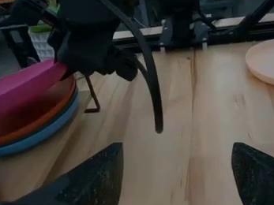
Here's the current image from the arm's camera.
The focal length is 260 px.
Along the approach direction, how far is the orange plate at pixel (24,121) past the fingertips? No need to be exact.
23 cm along the approach axis.
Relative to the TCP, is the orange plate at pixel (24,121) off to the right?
no
